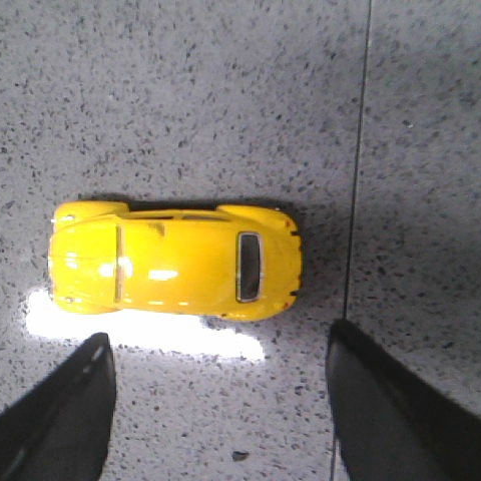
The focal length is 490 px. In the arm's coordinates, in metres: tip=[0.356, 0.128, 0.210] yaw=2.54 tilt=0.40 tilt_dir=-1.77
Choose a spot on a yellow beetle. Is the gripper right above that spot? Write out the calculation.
Yellow beetle: pixel (226, 263)
Where the gripper would land: (259, 313)
Error right in the picture ≈ -0.010 m
Error up in the picture ≈ 0.020 m
Picture right, in the arm's axes = (cos(yaw), sin(yaw)) = (cos(2.54), sin(2.54)) = (-0.824, 0.566)
Picture up, in the arm's axes = (-sin(yaw), cos(yaw)) = (-0.566, -0.824)
Move = error right · picture right + error up · picture up = -0.010 · (-0.824, 0.566) + 0.020 · (-0.566, -0.824) = (-0.003, -0.022) m
New position = tip + move = (0.356, 0.128) + (-0.003, -0.022) = (0.353, 0.106) m
Length of the move = √((-0.003)² + (-0.022)²) = 0.022 m
Lined up (within 0.02 m)? 0.022 ≥ 0.02, so no
